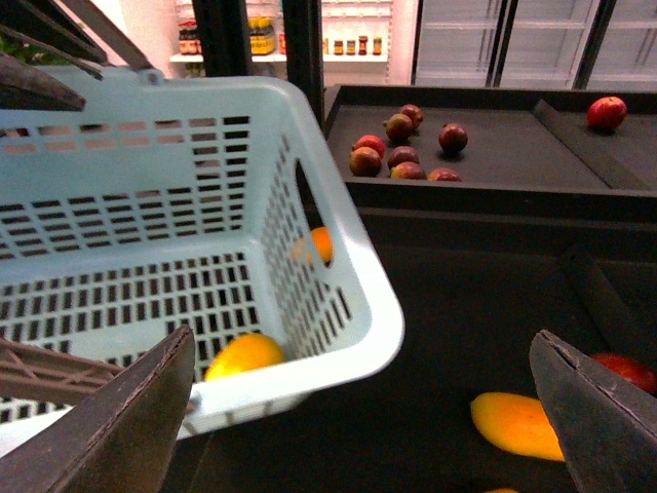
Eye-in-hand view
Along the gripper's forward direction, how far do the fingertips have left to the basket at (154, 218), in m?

About 0.313 m

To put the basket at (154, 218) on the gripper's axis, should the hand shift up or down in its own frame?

Down

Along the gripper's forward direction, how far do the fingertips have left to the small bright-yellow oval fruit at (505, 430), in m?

About 0.219 m

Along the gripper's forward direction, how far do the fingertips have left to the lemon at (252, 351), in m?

About 0.193 m

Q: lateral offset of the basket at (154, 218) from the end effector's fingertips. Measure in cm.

Left 19.3 cm

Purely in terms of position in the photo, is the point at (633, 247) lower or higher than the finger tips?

Higher

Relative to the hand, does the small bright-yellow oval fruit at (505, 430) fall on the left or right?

Right

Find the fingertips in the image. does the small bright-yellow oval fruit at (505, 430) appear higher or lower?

Lower

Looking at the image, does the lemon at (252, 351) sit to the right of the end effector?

Nope

